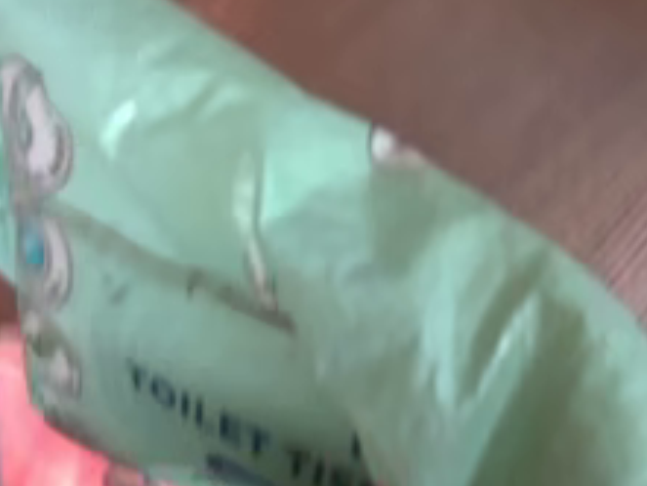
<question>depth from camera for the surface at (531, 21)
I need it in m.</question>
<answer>Estimated at 0.308 metres.</answer>
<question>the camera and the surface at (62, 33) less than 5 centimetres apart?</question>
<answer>no</answer>
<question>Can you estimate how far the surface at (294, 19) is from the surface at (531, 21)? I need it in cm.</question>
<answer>Just about 8.0 centimetres.</answer>
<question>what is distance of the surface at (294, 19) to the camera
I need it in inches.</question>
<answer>Looks like 11.2 inches.</answer>
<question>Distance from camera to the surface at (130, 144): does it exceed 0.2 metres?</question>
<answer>no</answer>
